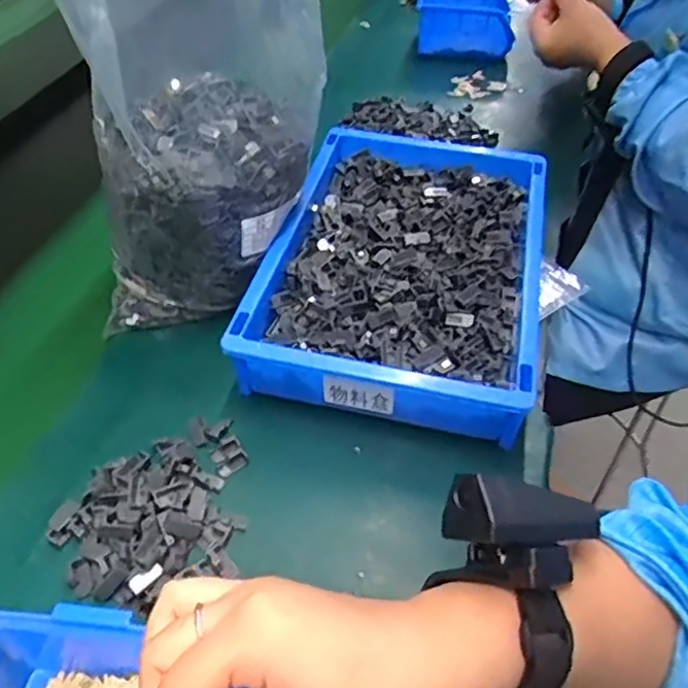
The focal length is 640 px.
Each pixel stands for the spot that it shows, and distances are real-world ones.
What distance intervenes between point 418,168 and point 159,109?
0.247 meters

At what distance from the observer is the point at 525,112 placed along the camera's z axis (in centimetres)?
85.9

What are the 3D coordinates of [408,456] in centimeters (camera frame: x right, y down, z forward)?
(4.6, 8.0, 45.2)

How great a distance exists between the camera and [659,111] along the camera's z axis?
61.9 cm

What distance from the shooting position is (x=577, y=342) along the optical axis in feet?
2.658

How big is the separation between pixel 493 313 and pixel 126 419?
0.955 ft

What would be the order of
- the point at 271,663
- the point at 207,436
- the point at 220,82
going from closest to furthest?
the point at 271,663, the point at 207,436, the point at 220,82

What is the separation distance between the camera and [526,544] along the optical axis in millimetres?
270

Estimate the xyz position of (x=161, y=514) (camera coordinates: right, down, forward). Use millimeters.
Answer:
(-115, 107, 400)

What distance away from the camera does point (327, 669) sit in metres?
0.224

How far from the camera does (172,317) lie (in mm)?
530

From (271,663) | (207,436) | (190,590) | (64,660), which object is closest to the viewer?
(271,663)

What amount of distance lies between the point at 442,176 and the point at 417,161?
0.028m

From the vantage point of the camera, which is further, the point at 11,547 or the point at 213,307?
the point at 213,307

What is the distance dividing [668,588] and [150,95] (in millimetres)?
487

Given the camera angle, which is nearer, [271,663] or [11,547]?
[271,663]

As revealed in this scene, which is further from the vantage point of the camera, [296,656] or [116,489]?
[116,489]

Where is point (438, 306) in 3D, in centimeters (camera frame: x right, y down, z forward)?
(7.3, -2.9, 49.4)

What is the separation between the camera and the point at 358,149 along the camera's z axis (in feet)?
2.037

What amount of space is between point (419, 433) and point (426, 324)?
0.083 metres

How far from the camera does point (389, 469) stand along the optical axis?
0.453 m

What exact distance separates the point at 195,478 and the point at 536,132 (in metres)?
0.685

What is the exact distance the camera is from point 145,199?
0.442m
